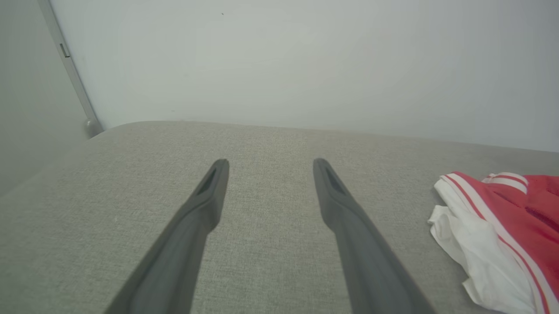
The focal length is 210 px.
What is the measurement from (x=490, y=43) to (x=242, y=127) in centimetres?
61.5

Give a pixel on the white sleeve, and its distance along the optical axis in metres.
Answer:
(476,244), 0.186 metres

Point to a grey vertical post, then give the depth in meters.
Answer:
[72, 74], 0.598 meters

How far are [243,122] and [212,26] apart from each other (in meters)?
0.263

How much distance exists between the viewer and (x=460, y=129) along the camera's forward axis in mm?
597

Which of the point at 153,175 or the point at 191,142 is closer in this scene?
the point at 153,175

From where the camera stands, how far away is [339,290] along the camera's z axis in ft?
0.557

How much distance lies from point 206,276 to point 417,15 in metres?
0.629

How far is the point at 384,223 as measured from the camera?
0.733 ft

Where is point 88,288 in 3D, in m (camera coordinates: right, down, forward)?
(-0.154, 0.112, 0.163)

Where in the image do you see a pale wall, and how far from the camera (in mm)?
(284, 56), 543 mm

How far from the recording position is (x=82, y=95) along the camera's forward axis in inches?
25.03

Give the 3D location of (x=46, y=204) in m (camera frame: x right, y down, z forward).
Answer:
(-0.273, 0.064, 0.237)

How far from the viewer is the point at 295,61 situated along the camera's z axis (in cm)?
54.7

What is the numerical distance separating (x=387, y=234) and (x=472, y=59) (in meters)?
0.559

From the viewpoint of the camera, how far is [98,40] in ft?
1.841

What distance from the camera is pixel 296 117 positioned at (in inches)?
24.58

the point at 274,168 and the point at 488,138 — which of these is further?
the point at 488,138

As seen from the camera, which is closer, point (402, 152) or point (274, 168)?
point (274, 168)

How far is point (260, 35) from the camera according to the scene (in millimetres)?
522
